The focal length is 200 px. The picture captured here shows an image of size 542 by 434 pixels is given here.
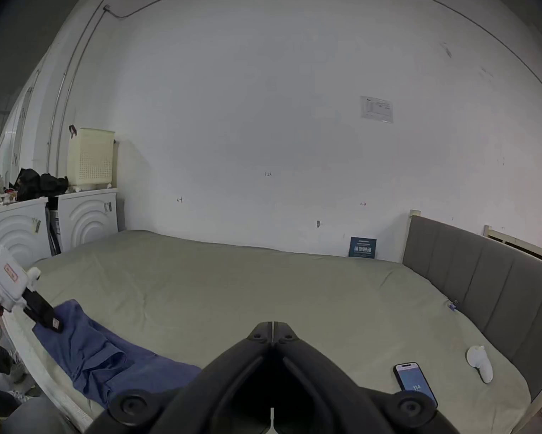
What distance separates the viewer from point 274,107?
1.191m

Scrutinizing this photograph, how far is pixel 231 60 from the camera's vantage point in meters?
1.185

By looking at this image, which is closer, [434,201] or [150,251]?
[150,251]

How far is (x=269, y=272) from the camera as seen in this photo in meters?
0.891

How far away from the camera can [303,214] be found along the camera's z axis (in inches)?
49.22

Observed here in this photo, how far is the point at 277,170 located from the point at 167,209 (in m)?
0.859

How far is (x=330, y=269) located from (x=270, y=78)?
4.109 ft

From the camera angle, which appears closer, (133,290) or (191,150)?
(133,290)

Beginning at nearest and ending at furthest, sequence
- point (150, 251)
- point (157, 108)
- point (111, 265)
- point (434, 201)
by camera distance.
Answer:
point (111, 265) < point (150, 251) < point (434, 201) < point (157, 108)

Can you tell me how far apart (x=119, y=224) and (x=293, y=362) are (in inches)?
79.28

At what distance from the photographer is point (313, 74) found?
1.118m

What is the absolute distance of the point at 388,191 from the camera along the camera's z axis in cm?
114.0

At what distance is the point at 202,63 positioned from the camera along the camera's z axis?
121.7 centimetres

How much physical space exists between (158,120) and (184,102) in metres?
0.253

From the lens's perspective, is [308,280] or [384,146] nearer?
[308,280]

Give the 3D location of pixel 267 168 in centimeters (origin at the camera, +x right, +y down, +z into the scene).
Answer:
(-2.4, -30.6, 124.9)

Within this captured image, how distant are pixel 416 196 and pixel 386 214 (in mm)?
261

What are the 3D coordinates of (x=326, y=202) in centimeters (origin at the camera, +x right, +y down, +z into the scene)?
(34.5, -9.3, 121.8)

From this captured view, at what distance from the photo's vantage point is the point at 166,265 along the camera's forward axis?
0.840m

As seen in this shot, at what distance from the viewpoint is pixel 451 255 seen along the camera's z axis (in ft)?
1.996

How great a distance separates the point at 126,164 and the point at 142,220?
525 millimetres

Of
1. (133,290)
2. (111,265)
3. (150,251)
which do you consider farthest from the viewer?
(150,251)

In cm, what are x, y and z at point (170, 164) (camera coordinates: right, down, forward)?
(-74.2, -40.0, 135.5)
